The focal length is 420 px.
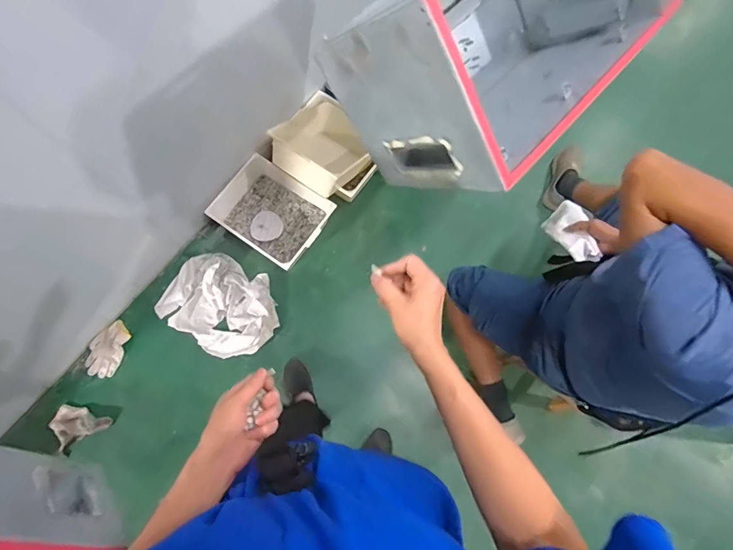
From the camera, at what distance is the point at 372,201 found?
151.0 centimetres

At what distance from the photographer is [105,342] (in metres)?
1.330

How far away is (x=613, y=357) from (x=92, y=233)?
121.0cm

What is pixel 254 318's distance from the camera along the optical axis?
136.7cm

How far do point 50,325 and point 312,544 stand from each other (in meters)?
1.243

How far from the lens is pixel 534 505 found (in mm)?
375

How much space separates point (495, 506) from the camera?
0.395m

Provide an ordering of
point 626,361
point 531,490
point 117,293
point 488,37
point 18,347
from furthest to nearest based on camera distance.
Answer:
point 117,293
point 18,347
point 488,37
point 626,361
point 531,490

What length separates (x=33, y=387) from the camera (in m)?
1.220

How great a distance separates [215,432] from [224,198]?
44.55 inches

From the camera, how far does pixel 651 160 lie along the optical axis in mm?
556

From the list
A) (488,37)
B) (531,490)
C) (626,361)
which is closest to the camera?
(531,490)

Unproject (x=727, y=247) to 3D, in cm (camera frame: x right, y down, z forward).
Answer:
(42.1, -3.3, 52.0)

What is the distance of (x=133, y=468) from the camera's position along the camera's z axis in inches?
48.99

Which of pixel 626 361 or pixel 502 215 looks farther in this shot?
pixel 502 215

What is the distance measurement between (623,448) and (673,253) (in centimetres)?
86.5

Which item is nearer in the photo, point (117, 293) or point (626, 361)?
point (626, 361)

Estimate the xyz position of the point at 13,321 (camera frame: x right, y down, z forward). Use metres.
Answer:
(-0.914, 0.121, 1.019)

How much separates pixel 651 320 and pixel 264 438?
0.523 metres

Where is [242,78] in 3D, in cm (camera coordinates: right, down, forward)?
(-36.5, -57.4, 120.0)

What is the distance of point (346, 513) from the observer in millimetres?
286

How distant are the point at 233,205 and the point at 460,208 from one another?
81.5 cm

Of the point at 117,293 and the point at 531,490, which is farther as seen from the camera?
the point at 117,293
